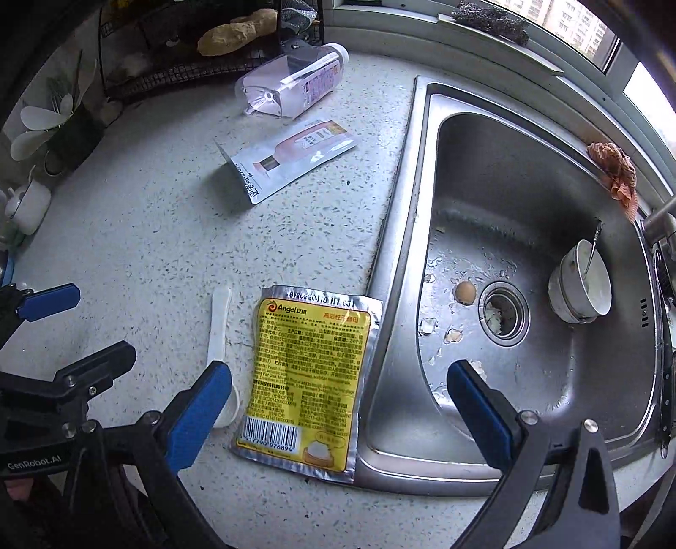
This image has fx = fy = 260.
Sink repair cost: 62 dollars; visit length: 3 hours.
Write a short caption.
Robot grippers reach over a speckled kitchen counter beside a metal sink.
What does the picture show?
A speckled counter holds a yellow packet, a white spoon-like utensil, a clear plastic bottle and a pale pouch, next to a steel sink with a white bowl in it.
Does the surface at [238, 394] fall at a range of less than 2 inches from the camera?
nope
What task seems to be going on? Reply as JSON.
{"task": "handling or tidying items on a kitchen counter by the sink"}
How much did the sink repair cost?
The sink repair cost 62 dollars.
